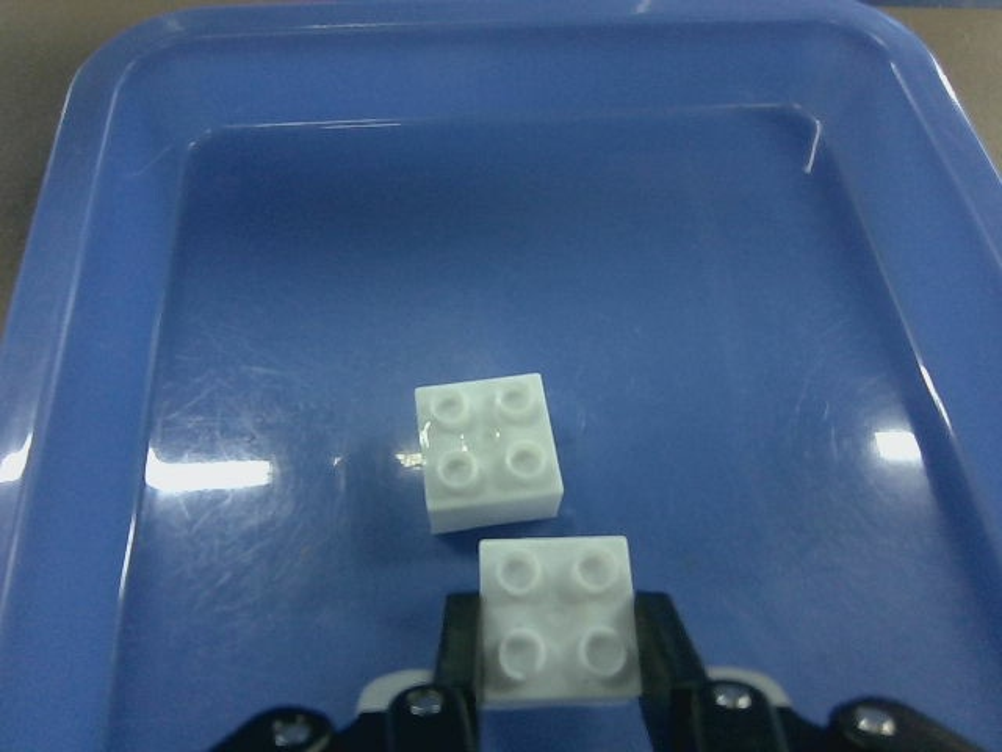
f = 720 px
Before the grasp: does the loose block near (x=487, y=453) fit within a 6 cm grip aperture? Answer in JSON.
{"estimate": true}
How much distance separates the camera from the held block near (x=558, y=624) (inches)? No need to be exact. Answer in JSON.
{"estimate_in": 6}
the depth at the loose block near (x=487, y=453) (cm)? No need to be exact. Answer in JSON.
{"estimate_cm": 17}
